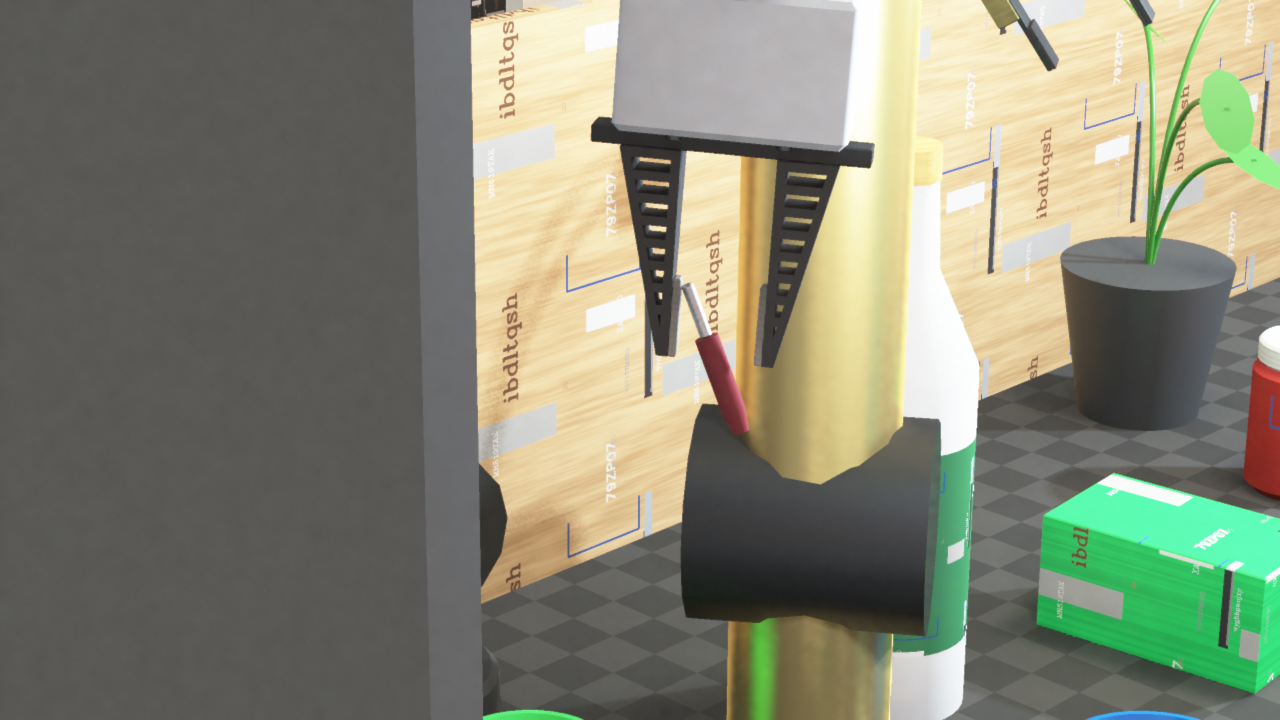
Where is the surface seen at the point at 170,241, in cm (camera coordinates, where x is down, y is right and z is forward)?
(-3.5, -14.0, 80.8)

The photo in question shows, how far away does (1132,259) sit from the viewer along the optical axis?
1800 millimetres

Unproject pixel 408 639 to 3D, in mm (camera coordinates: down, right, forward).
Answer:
(79, -66, 772)

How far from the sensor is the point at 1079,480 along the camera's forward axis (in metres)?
1.713

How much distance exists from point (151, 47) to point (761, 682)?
53.6cm

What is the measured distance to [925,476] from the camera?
1183 millimetres

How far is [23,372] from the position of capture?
0.887 meters

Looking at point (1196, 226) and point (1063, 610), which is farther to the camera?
point (1196, 226)

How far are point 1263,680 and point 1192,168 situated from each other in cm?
118.0

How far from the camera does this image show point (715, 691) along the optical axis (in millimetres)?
1439

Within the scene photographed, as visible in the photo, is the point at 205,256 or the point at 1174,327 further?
the point at 1174,327

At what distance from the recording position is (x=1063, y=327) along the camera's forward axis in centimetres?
246.4

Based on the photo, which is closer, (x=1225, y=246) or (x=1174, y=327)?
(x=1174, y=327)

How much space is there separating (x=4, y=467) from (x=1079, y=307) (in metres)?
1.004

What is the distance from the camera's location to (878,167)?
115.3cm

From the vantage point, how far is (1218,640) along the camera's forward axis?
1.443m

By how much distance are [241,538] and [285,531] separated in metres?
0.024

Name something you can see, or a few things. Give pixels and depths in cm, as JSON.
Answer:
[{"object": "box", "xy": [1165, 580], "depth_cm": 145.4}]
